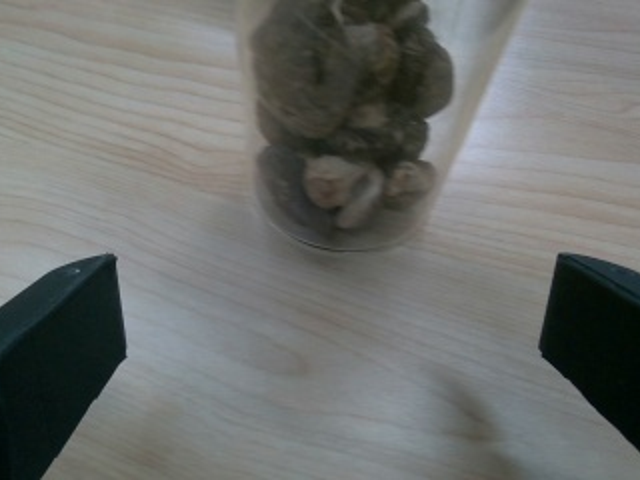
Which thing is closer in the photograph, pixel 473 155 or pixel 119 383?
pixel 119 383

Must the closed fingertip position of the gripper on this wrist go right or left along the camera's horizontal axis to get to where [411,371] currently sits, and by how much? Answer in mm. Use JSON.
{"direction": "right", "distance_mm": 21}

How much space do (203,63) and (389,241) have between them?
0.396 ft

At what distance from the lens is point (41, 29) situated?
0.198 metres

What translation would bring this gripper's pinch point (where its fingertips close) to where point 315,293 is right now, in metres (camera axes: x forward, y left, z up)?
(0.013, 0.004, -0.007)

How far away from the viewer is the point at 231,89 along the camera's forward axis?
7.10 inches

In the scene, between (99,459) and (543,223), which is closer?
(99,459)

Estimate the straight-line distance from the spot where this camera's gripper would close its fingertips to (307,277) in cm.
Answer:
1.7

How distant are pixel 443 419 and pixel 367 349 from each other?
0.97 inches

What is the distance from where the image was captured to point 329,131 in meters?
0.104

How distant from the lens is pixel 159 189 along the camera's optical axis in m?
0.145

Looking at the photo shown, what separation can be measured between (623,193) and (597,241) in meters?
0.029

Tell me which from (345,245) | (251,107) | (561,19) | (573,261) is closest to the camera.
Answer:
(573,261)

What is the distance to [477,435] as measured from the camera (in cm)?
10.6

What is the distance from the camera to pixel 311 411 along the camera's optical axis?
0.106 m

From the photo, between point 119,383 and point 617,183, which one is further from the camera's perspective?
point 617,183

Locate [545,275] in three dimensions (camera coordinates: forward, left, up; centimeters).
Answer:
(13.6, -6.9, -1.1)

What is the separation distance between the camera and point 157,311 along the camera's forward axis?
11.8 centimetres

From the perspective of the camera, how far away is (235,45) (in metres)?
0.200

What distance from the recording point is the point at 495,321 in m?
0.125

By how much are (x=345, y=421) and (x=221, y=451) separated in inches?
1.18

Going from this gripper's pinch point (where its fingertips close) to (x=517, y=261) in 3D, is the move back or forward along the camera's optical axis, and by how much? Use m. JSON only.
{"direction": "forward", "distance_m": 0.026}

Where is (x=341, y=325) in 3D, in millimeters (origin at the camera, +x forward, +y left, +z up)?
(121, -6, -23)

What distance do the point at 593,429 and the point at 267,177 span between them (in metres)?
0.106

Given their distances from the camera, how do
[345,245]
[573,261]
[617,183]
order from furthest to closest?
[617,183] > [345,245] > [573,261]

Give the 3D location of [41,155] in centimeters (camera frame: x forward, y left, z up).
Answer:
(14.9, 10.0, 3.1)

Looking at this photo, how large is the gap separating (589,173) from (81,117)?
19.4 centimetres
